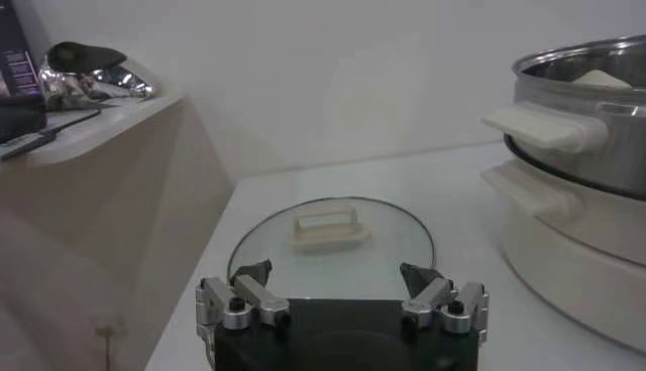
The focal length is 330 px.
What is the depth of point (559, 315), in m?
0.327
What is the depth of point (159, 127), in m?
0.686
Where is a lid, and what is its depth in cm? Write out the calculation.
Location: (335, 242)
Opposite edges: (236, 248), (433, 248)
Apparent span = 433 - 236 = 197 px
Actual span ≈ 28.3 cm
Distance = focal length · actual span / apparent span = 330 · 28.3 / 197 = 47.4 cm
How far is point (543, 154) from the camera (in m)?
0.288
